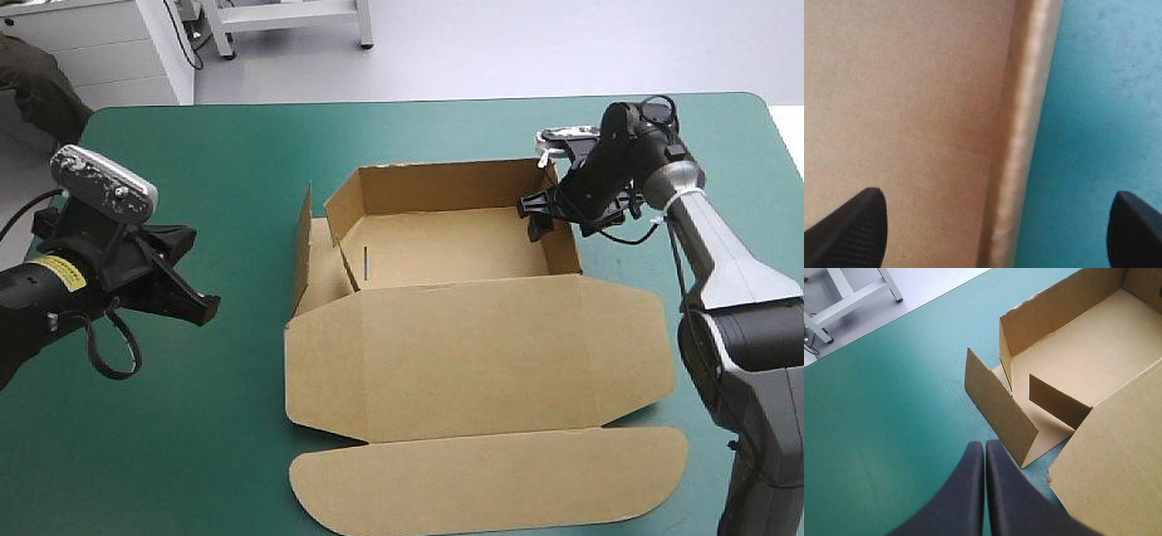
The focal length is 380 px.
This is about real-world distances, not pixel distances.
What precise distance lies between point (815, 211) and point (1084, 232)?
0.14 meters

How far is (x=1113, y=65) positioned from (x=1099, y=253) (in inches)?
3.49

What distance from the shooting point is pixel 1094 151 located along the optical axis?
0.571ft

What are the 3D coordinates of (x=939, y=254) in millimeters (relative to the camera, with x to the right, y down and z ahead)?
(-22, 61, 199)

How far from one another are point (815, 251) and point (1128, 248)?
0.08m

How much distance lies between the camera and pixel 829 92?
191 mm

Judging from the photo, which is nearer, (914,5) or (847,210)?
(847,210)

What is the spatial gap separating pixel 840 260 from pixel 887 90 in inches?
4.19

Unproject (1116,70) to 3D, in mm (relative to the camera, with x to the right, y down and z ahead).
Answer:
(58, -28, 165)

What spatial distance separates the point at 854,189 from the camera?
0.655 ft

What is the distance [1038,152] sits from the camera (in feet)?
0.59

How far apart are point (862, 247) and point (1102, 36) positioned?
0.12 m

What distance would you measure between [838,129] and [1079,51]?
0.12m

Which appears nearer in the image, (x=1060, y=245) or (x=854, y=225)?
(x=854, y=225)

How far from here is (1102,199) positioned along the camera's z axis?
0.584ft

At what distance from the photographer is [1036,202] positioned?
0.18 meters

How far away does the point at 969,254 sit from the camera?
196 millimetres

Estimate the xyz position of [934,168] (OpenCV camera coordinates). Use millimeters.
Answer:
(-24, 17, 189)

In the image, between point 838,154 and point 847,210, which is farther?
point 838,154

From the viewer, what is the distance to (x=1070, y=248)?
18.6 cm

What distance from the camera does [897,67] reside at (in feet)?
0.60
